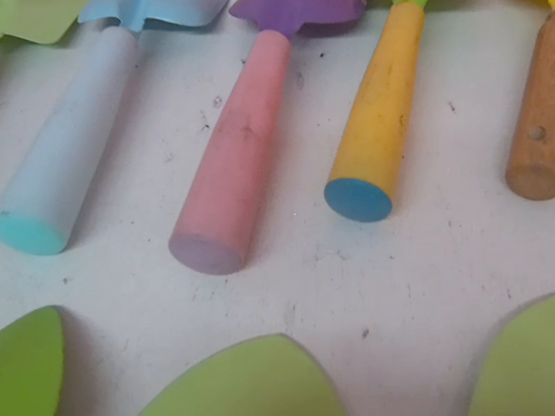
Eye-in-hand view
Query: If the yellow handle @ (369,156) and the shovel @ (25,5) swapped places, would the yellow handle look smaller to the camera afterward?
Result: yes
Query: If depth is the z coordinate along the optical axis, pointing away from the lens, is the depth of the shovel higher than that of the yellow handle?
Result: yes
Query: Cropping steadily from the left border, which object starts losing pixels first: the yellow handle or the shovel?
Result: the shovel
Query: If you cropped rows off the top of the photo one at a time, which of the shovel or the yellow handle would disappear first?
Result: the shovel
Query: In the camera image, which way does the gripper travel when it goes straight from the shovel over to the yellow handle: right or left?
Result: right
